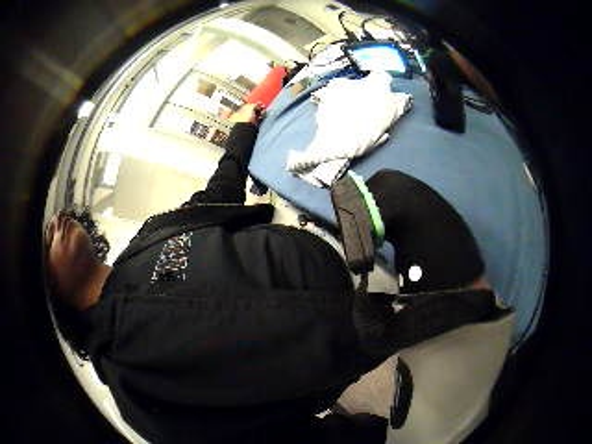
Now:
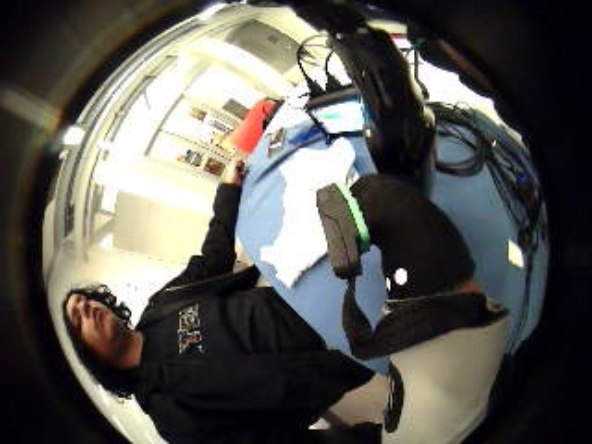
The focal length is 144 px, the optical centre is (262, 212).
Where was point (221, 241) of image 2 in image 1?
[230, 177]
